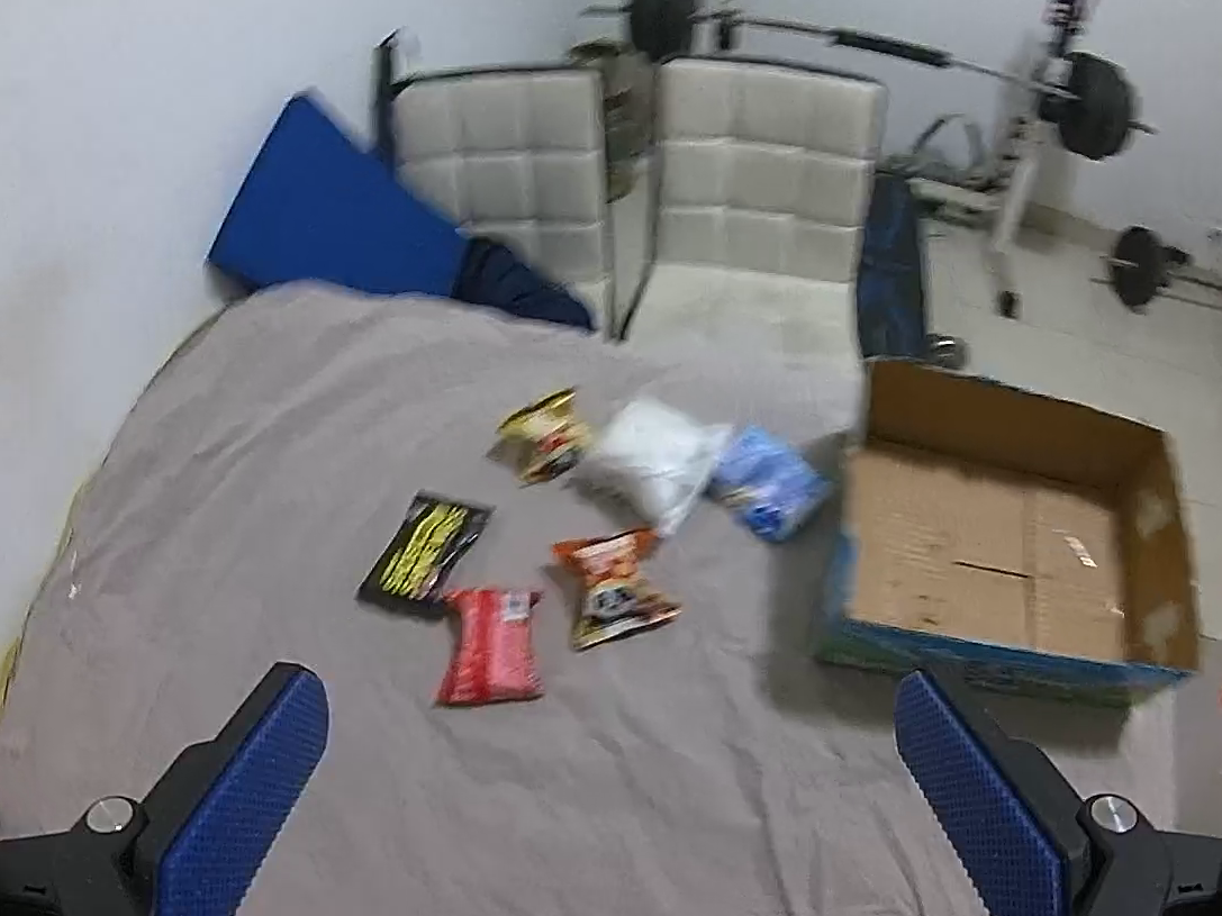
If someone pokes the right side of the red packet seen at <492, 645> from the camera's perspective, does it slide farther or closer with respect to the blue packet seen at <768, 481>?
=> farther
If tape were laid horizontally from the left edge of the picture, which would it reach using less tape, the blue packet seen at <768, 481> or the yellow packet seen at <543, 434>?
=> the yellow packet
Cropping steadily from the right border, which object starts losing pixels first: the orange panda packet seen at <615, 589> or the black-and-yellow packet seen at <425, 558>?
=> the orange panda packet
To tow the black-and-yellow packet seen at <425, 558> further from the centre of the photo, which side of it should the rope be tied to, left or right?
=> left
